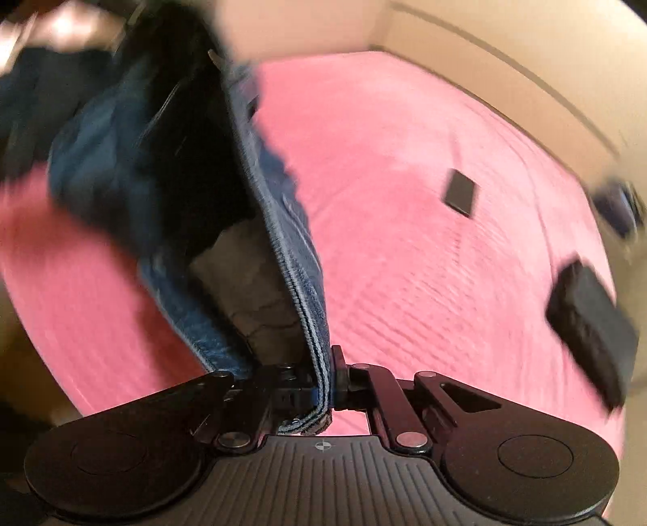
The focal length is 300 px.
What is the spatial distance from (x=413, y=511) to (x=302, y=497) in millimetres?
20

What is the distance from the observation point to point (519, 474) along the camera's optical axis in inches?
1.63

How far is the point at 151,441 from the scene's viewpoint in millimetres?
54

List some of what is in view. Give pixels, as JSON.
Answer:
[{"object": "folded black garment", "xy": [590, 319]}, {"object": "denim garment", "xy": [282, 226]}, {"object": "black rectangle", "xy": [461, 196]}]

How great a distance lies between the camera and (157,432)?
5.7 cm

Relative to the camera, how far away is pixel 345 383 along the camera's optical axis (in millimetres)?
93

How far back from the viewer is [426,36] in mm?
876

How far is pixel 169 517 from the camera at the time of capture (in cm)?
3.5

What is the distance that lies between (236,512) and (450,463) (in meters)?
0.044

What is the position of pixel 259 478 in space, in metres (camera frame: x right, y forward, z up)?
(-0.011, 0.049, -0.039)

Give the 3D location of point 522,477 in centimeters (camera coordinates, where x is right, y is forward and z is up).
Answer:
(4.1, 4.0, -4.0)

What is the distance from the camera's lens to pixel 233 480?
0.156 ft

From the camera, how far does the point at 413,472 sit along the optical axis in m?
0.050

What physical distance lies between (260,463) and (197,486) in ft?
0.046

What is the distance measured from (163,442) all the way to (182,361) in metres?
0.132
